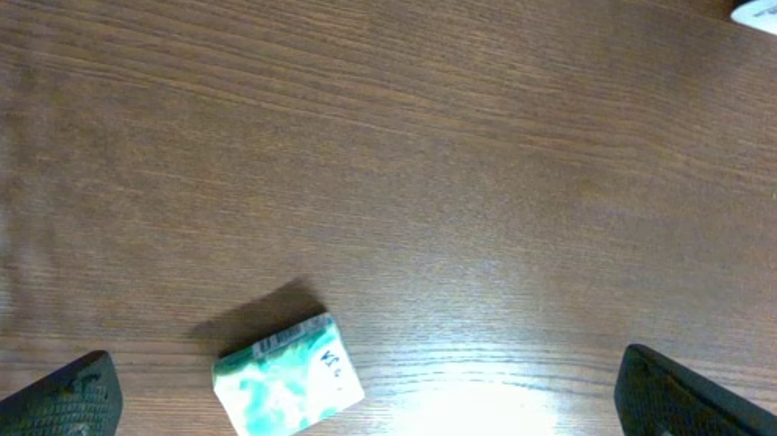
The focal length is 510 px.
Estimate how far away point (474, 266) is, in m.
0.327
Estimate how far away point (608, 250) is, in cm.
34.8
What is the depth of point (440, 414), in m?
0.343
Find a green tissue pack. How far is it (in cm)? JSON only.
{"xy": [285, 378], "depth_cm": 28.2}
